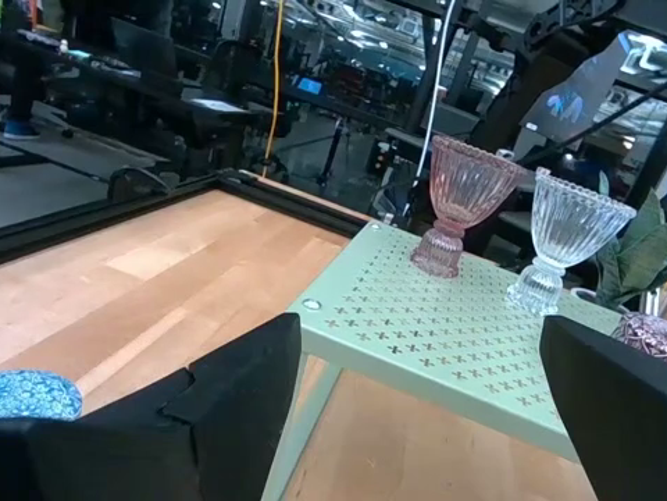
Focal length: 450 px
<question>If some code reports x(the pink cup near [457, 202]) < x(the blue cup near [6, 397]) for this photo, which way across the image, left or right, does its x-axis run?</question>
<answer>left</answer>
<question>In a horizontally flipped copy of this photo, which side would the blue cup near [6, 397] be on compared with the pink cup near [457, 202], left or right?</question>
<answer>right</answer>
<question>Rotate the picture 90 degrees anticlockwise: which edge, top or bottom, is the green board near [485, 341] now closer to?</question>
<answer>top</answer>
<question>Would turning the camera left swing it away from or toward the green board near [485, 341]?</question>
<answer>away from</answer>
